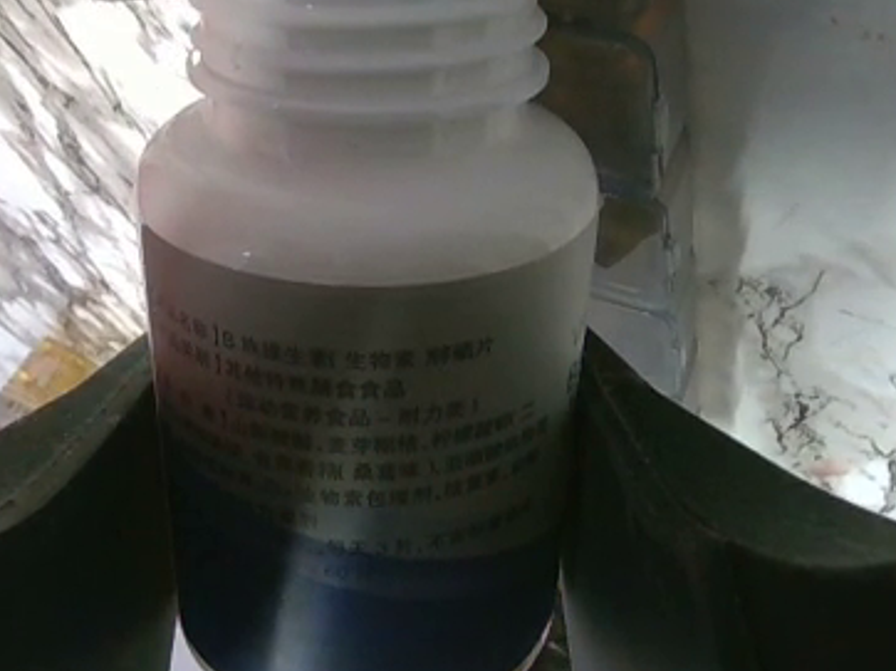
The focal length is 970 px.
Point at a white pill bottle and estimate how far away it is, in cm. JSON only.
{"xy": [367, 216], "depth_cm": 8.7}
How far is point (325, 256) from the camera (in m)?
0.09
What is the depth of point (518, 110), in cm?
9.8
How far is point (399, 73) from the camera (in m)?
0.09
